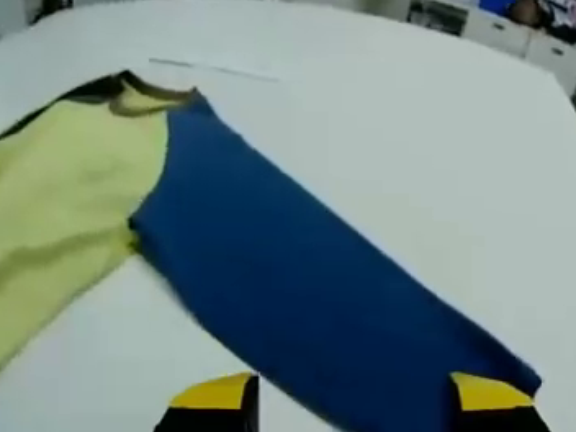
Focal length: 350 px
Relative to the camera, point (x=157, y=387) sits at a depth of 6.4in.
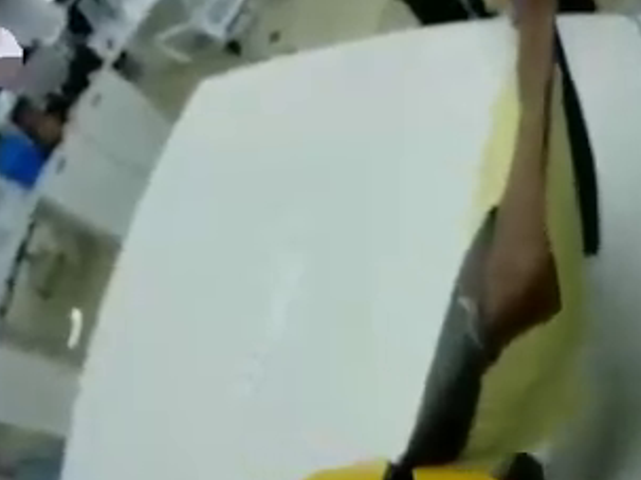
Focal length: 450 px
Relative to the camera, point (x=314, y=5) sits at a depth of 106.5in.
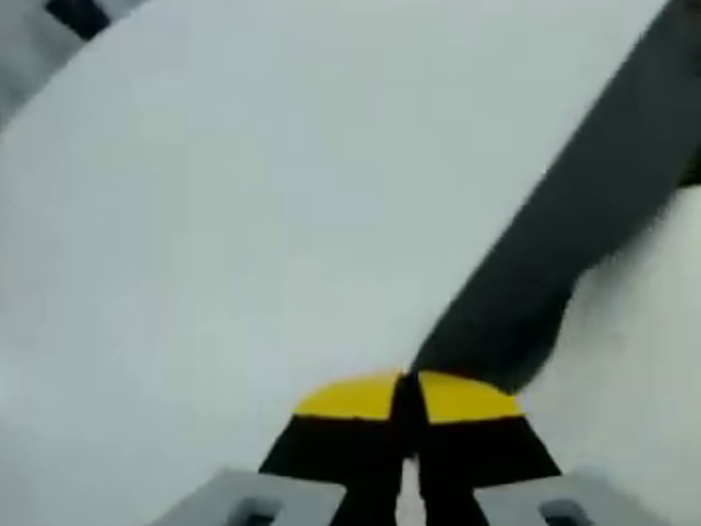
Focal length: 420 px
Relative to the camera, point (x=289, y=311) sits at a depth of 11.8in.
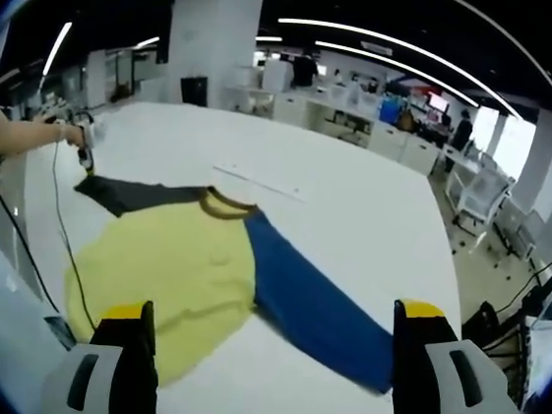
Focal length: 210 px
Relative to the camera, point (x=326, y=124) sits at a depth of 157.6in.
